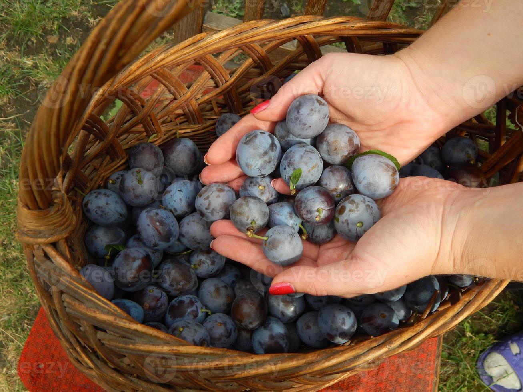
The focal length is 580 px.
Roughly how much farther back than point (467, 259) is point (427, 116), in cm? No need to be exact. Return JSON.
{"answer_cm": 8}
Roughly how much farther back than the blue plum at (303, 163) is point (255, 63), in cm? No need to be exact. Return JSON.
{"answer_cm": 7}
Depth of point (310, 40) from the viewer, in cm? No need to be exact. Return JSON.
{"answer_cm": 44}
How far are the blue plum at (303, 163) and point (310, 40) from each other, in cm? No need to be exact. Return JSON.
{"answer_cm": 11}
